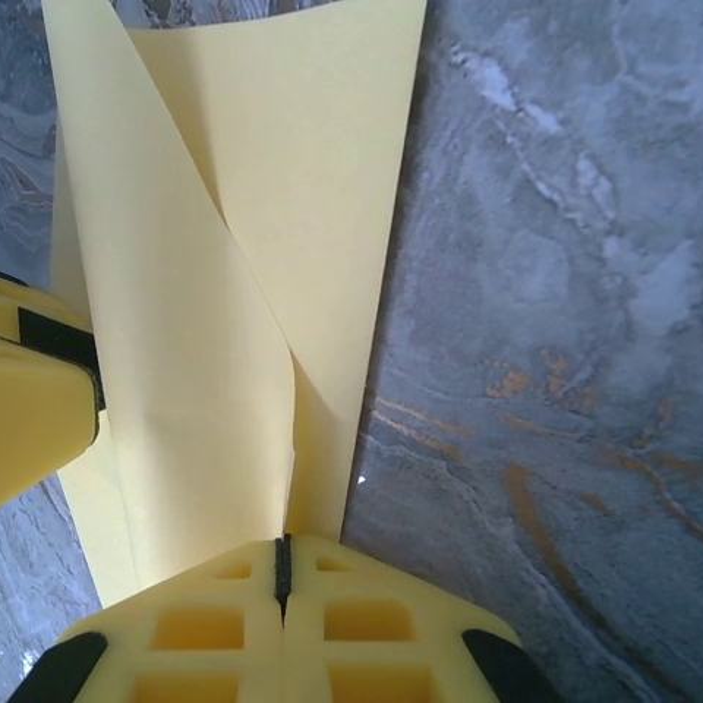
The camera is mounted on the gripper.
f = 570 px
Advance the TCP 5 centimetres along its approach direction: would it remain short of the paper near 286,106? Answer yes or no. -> no
